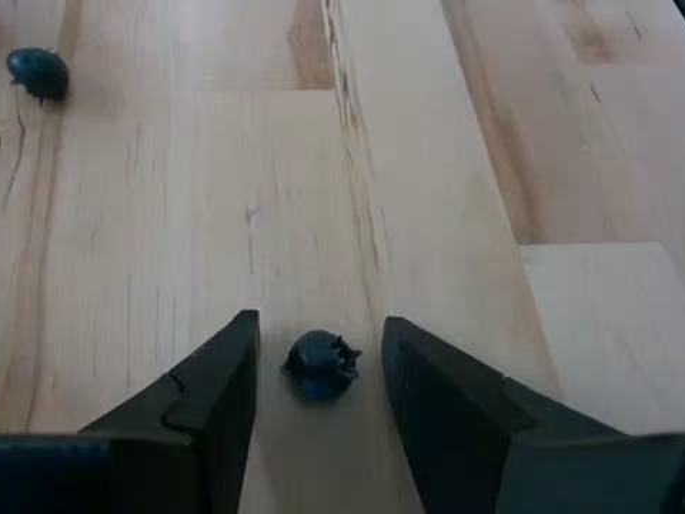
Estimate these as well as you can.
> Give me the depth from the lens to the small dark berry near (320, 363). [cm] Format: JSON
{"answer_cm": 9.9}
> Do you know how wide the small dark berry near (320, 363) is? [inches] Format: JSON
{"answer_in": 0.6}
